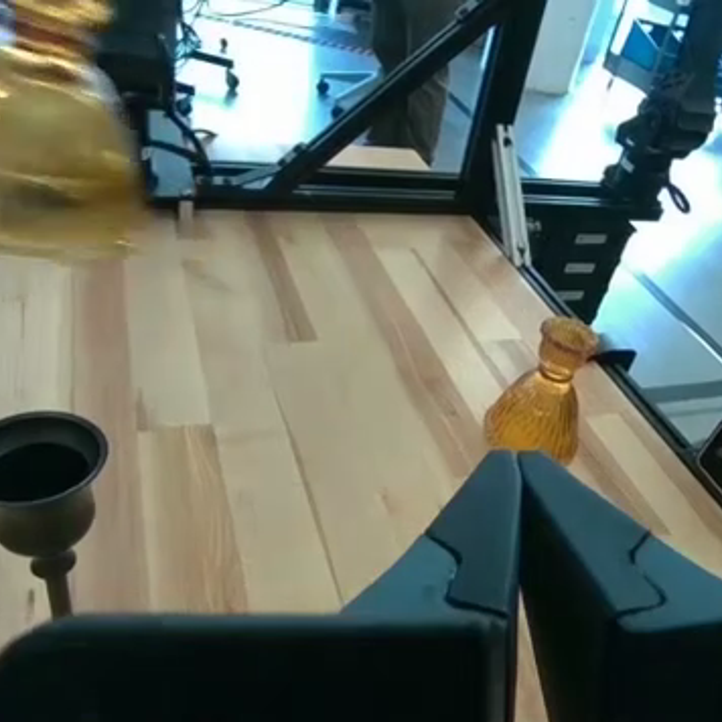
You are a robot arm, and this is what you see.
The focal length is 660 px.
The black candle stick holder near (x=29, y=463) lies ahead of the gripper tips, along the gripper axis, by 6.1 centimeters.
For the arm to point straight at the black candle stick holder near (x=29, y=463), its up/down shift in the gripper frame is 2.8 centimeters down.
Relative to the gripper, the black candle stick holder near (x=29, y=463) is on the left.
